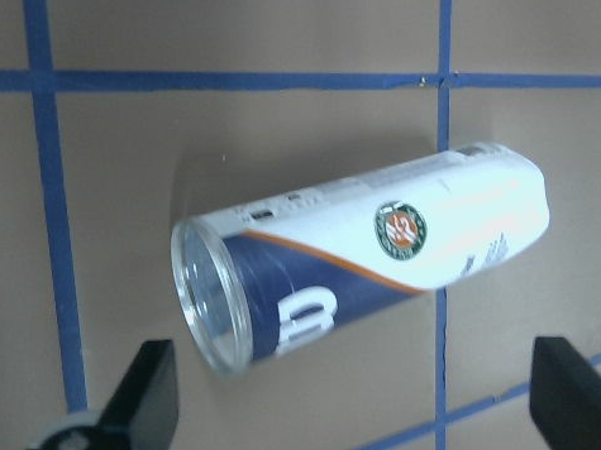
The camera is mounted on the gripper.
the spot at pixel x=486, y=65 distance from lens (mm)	401
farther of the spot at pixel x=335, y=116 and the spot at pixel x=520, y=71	spot at pixel x=520, y=71
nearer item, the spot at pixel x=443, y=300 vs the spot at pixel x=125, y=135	spot at pixel x=125, y=135
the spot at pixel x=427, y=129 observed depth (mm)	383
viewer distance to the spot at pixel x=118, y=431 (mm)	110
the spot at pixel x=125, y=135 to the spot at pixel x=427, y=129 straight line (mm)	193
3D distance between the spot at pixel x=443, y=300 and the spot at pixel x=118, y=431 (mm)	330
